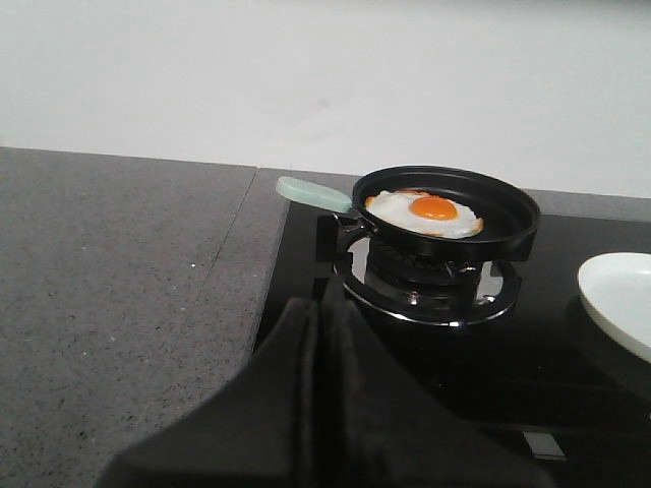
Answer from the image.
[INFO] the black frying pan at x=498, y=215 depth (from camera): 48.7 cm.
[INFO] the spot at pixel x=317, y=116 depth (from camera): 70.6 cm.
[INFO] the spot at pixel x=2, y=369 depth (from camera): 35.1 cm.
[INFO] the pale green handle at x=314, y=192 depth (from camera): 38.9 cm.
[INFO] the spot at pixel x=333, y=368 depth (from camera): 9.6 cm.
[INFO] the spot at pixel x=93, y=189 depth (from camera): 62.7 cm.
